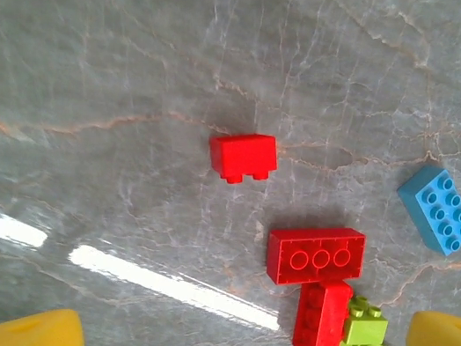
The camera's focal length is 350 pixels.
Operator: Treating the picture as a map oriented with north at the top, which is further south: the blue brick at column 430, row 197 or the lime green brick at column 365, row 325?
Robot: the lime green brick
Operator: With y measured upward from the image's bottom edge, which of the blue brick at column 430, row 197 or the lime green brick at column 365, row 325 comes first when sorting by y ascending?
Robot: the lime green brick
Operator: If this photo were printed on thin paper and viewed from the back against a light, which side would the blue brick at column 430, row 197 be on, left or right?
Robot: left
